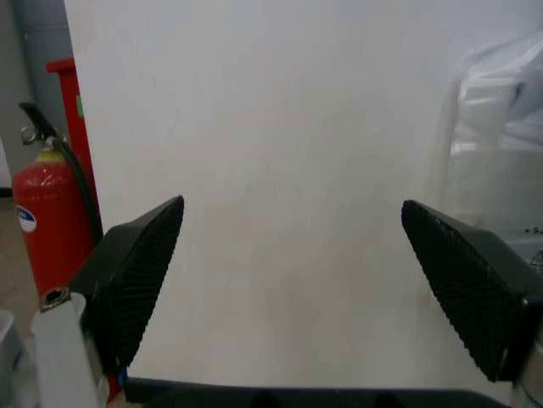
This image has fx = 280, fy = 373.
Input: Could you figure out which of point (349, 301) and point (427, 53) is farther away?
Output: Point (349, 301)
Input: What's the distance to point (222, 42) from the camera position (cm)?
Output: 45.7 cm
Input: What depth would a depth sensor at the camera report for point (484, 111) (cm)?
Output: 40.6 cm
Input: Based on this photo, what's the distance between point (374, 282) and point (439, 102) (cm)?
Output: 25.7 cm
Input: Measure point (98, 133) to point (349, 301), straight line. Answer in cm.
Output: 53.3 cm
